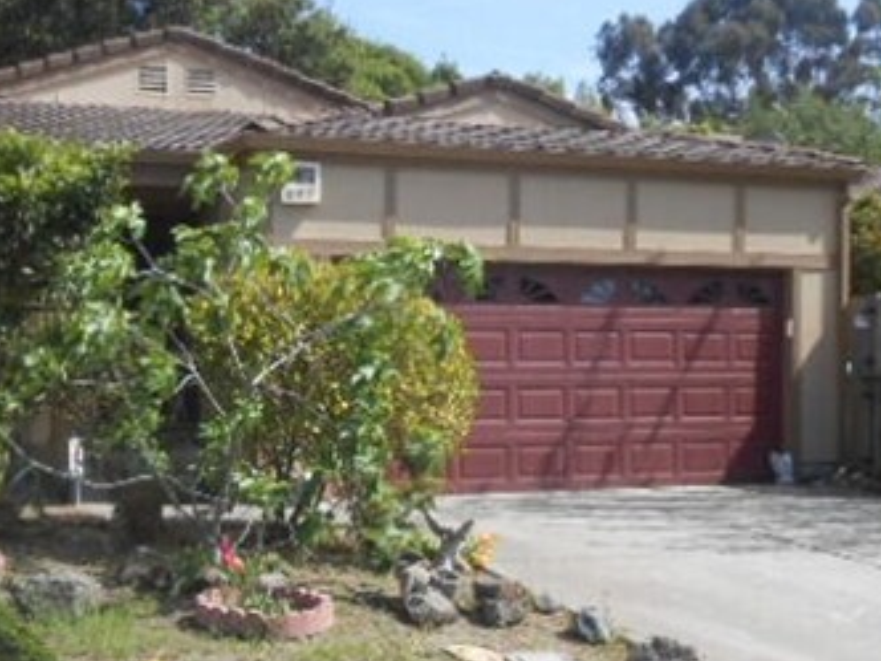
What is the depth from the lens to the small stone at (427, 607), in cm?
816.4
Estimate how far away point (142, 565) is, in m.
8.742
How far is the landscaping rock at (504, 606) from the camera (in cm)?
828.9
